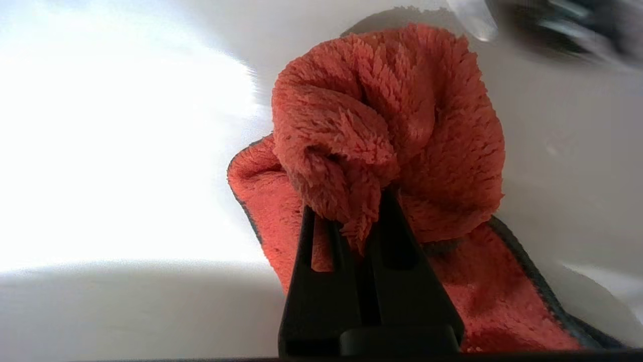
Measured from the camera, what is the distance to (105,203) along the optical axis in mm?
165

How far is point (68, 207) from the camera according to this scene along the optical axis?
167 mm
